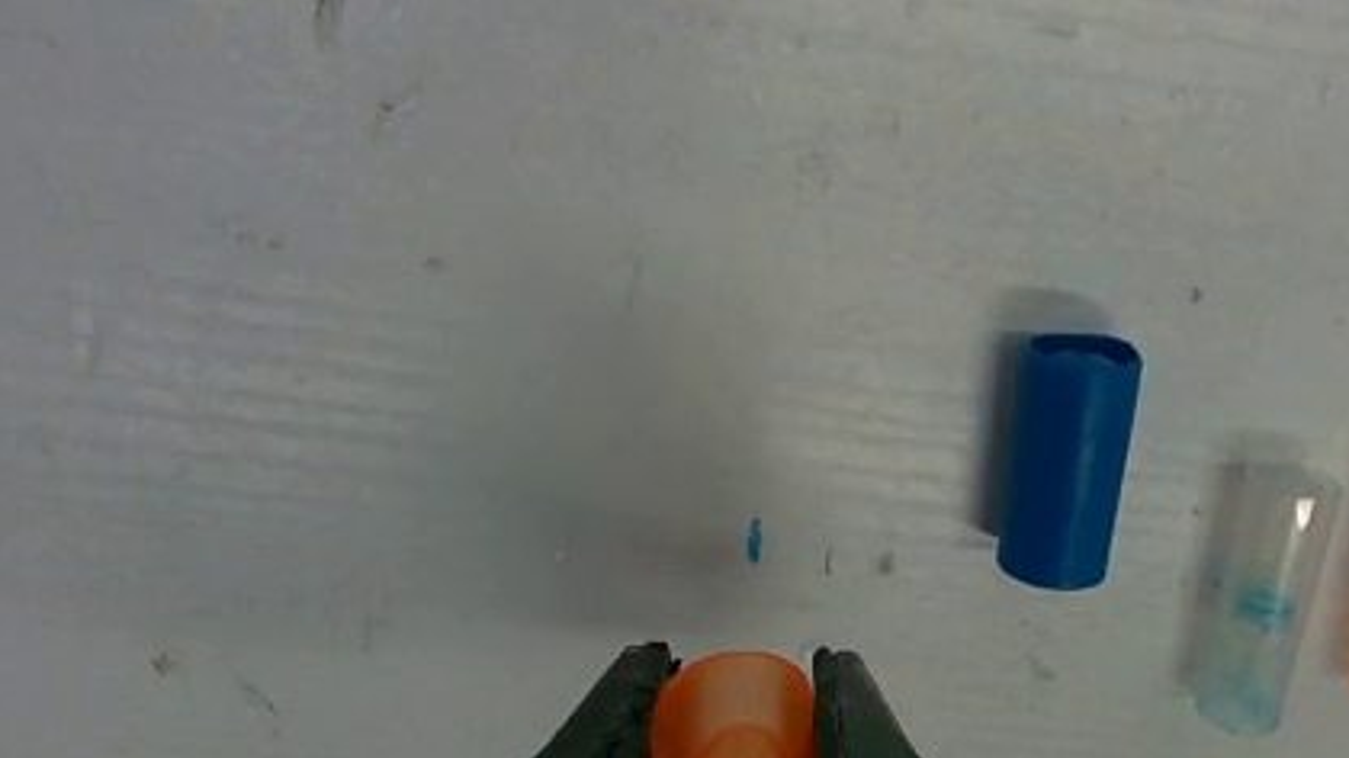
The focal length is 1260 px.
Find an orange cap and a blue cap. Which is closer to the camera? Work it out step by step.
Orange cap: pixel (730, 733), depth ≈ 11.8 cm
Blue cap: pixel (1080, 380), depth ≈ 15.3 cm
Comparison: 11.8 < 15.3
Closer: orange cap
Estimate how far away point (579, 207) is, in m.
0.148
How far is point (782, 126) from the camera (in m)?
0.149
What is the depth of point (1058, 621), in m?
0.181
